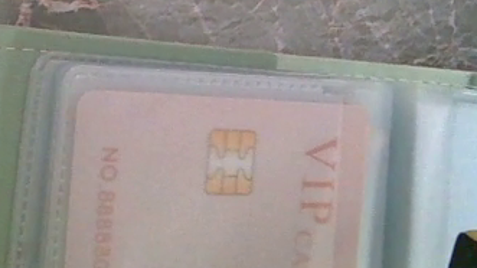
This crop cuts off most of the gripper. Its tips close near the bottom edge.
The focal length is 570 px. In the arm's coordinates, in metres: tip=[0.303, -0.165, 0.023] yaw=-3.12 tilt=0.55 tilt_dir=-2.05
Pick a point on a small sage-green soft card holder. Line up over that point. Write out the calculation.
Small sage-green soft card holder: pixel (173, 219)
Going straight down, the gripper lands at: (168, 261)
Gap right in the picture ≈ 0.001 m
Gap up in the picture ≈ 0.007 m
Picture right, in the arm's axes = (cos(yaw), sin(yaw)) = (cos(-3.12), sin(-3.12)) = (-1.000, -0.022)
Picture up, in the arm's axes = (-sin(yaw), cos(yaw)) = (0.022, -1.000)
Move = gap right × picture right + gap up × picture up = 0.001 × (-1.000, -0.022) + 0.007 × (0.022, -1.000) = (-0.001, -0.007) m
Target = tip + move = (0.303, -0.165) + (-0.001, -0.007) = (0.302, -0.172) m
Distance to move = √((-0.001)² + (-0.007)²) = 0.007 m
Lined up before the move (within 0.02 m)? 0.007 < 0.02, so yes
